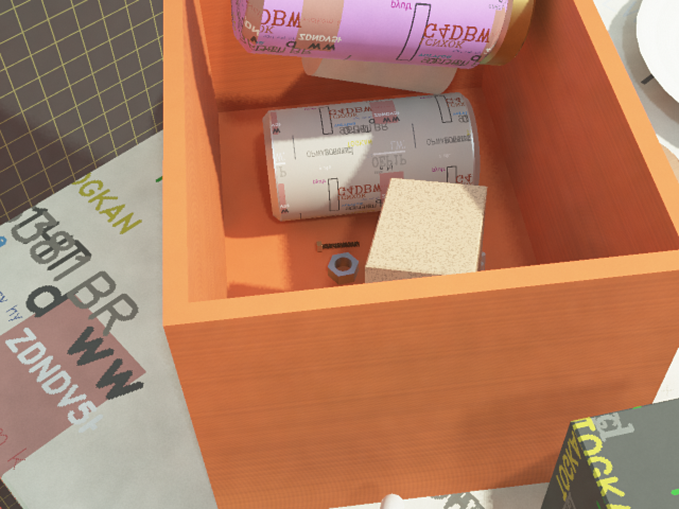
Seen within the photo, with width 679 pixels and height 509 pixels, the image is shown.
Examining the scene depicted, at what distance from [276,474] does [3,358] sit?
0.190 m

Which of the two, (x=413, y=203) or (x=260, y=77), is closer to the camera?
(x=413, y=203)

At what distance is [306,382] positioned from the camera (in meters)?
0.371

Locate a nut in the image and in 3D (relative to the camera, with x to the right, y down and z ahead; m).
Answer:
[340,262], at (0.000, 0.005, 0.554)

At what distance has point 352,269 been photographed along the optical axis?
545 millimetres

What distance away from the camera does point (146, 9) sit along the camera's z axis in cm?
77.5

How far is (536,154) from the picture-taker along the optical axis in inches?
20.95

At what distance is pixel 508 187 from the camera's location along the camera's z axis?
594 millimetres

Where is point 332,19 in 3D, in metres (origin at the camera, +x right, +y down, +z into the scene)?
(-0.003, -0.111, 0.444)

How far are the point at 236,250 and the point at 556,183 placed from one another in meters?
0.193

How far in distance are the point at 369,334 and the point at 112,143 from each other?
0.547 m

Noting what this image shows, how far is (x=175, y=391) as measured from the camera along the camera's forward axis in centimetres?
51.0

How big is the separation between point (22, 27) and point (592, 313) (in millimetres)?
517

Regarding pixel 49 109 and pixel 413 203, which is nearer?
pixel 413 203

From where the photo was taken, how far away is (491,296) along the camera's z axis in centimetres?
34.0

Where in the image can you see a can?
[366, 152]

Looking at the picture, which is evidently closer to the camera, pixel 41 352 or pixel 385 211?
pixel 385 211

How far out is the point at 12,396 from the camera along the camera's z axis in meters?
0.511

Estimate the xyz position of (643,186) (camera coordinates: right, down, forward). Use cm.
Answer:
(12.2, -2.8, 38.0)
